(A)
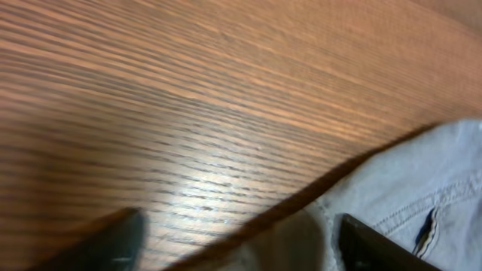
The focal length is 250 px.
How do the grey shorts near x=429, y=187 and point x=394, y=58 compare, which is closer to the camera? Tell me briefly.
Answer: The closer one is the grey shorts near x=429, y=187.
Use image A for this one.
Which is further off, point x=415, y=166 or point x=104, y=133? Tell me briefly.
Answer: It's point x=415, y=166.
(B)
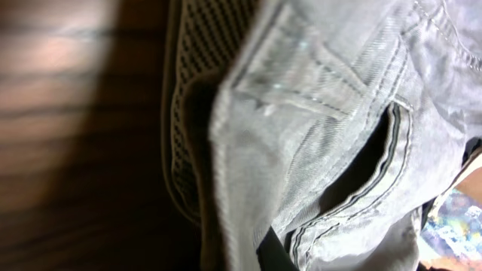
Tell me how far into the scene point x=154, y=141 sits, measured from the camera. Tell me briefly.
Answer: 6.2 cm.
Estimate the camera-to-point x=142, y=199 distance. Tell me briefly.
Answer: Somewhere near 6.9 cm.
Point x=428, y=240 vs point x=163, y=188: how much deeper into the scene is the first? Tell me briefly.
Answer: It's 93.2 cm farther away.
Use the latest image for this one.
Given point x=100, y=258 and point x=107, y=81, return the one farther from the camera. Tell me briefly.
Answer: Point x=100, y=258 is farther.
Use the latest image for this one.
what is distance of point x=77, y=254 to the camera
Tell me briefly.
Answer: Its depth is about 6.4 cm.
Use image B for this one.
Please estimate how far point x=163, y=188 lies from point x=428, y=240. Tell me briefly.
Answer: About 129.6 cm, straight-line.
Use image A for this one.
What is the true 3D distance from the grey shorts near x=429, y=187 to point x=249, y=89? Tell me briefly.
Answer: About 14.1 cm apart.
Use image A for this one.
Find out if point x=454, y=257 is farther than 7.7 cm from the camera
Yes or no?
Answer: yes
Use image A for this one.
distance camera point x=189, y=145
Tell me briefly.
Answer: 11.8 cm from the camera.
